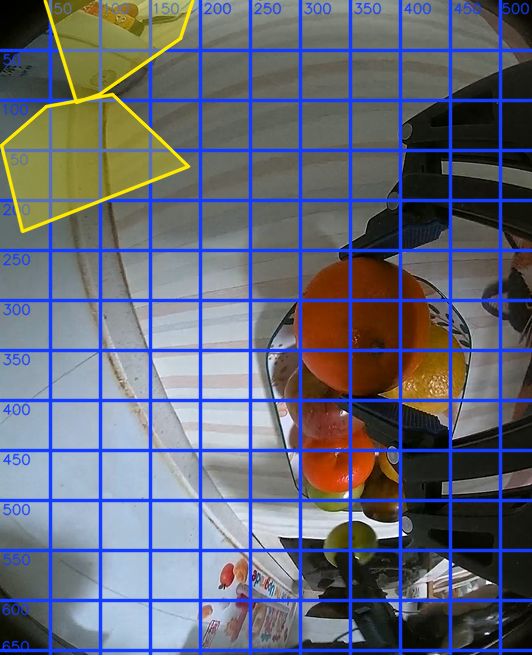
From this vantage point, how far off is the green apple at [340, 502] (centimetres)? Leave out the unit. 19.7
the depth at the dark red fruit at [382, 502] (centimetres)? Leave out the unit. 18.4
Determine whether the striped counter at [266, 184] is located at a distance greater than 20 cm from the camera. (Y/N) N
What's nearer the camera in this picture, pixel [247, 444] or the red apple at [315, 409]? red apple at [315, 409]
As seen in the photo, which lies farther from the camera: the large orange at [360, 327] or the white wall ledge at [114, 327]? white wall ledge
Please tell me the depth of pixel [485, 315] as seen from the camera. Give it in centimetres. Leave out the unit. 15.9
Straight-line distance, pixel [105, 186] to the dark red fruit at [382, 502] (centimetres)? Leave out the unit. 41.9
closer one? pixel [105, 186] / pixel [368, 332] pixel [368, 332]
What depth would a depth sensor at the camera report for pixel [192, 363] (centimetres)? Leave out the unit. 24.0
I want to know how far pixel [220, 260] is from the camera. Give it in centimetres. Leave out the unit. 19.5
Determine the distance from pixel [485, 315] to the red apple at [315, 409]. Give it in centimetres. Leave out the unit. 16.3
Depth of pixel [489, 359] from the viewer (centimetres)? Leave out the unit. 17.0
